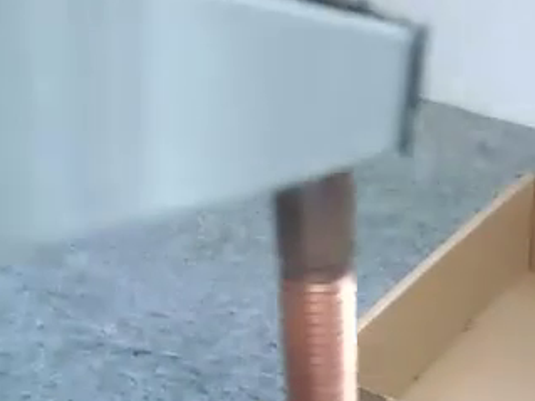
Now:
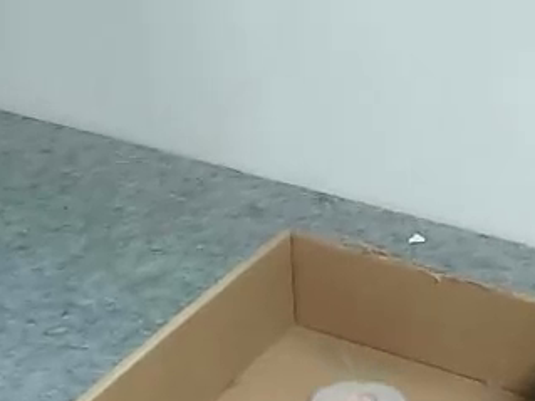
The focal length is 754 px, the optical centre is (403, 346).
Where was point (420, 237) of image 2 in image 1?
out of view
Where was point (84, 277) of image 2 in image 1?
hidden
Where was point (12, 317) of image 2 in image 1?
[265, 251]
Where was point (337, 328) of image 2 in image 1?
out of view
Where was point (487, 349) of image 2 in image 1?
out of view
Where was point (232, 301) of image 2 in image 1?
[475, 245]
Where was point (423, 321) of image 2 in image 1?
out of view
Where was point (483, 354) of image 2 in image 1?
out of view
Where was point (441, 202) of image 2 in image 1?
out of view
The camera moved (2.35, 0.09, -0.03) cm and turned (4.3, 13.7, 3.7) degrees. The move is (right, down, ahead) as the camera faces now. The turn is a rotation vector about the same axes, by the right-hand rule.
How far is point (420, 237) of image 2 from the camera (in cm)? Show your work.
Match in image 1: out of view, so can't triangulate
Estimated depth ≈ 47.1 cm
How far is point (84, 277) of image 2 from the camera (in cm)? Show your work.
Match in image 1: hidden, so can't triangulate
Estimated depth ≈ 39.7 cm
